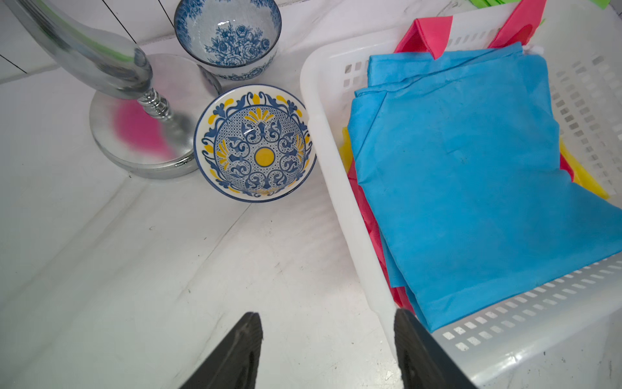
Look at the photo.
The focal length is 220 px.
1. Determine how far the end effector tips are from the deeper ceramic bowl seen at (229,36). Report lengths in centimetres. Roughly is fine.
33 centimetres
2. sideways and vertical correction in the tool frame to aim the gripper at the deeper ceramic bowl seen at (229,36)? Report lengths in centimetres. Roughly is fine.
12 centimetres to the left, 13 centimetres up
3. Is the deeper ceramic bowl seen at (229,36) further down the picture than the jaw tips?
no
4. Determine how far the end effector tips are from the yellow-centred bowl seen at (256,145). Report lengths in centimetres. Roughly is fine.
21 centimetres
